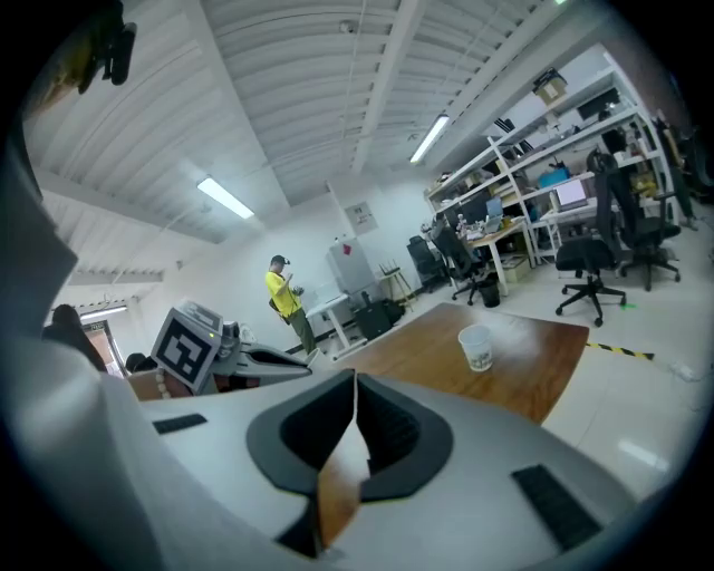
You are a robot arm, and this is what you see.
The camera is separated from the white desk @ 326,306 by 7.1 feet.
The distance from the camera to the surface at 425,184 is 11.6 feet.
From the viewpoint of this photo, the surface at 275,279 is 7.3 feet away.
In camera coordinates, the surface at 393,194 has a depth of 11.0 feet.
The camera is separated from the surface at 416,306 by 9.3 feet.
